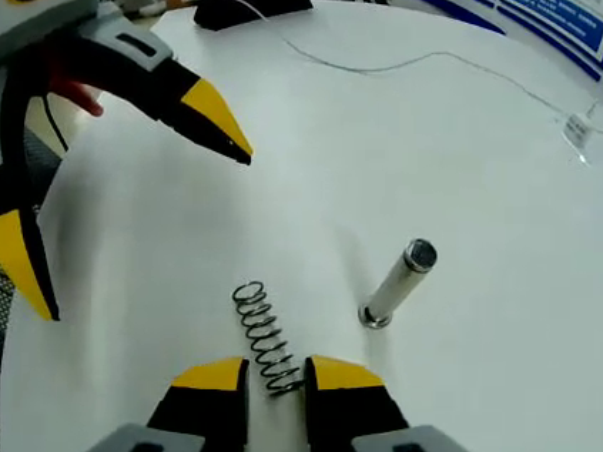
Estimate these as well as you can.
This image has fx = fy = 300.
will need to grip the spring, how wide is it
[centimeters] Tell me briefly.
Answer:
Close to 1.6 cm.
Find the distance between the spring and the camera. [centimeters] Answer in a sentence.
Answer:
That's 12.8 cm.
